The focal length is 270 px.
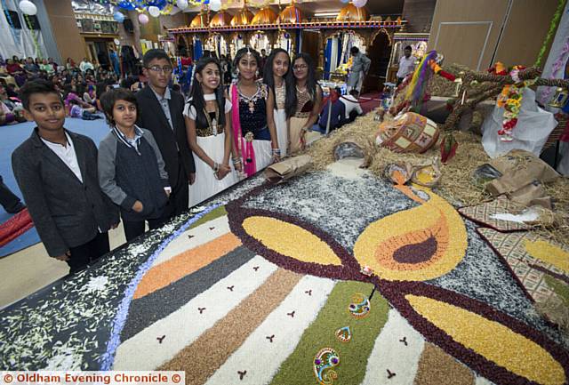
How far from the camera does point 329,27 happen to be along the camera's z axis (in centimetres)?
939

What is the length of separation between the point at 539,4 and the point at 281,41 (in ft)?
29.0

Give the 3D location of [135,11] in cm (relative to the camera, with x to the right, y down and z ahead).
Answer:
(-816, -994, 1498)

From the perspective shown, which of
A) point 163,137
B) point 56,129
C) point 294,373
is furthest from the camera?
point 163,137

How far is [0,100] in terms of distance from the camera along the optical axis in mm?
6113

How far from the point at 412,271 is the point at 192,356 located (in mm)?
1042

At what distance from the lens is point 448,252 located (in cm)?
148

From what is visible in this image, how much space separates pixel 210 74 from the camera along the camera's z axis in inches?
72.8

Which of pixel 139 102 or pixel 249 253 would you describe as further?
pixel 139 102

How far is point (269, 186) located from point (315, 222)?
548 millimetres

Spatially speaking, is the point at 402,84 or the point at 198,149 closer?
the point at 198,149

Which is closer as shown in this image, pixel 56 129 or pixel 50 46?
pixel 56 129

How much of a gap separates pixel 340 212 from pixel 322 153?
1021 millimetres

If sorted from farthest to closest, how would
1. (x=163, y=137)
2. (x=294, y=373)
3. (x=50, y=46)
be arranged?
(x=50, y=46), (x=163, y=137), (x=294, y=373)

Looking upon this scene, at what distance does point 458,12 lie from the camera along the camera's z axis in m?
3.92

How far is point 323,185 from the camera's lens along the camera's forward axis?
2125mm

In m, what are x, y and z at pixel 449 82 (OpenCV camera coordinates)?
(2.29, -1.53, 3.80)

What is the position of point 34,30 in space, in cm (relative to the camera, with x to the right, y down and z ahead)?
(-1059, -685, 1157)

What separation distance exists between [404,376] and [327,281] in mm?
451

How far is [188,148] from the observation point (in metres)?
2.03

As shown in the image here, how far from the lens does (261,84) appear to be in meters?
2.28

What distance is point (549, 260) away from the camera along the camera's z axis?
4.60ft

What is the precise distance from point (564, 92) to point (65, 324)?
396cm
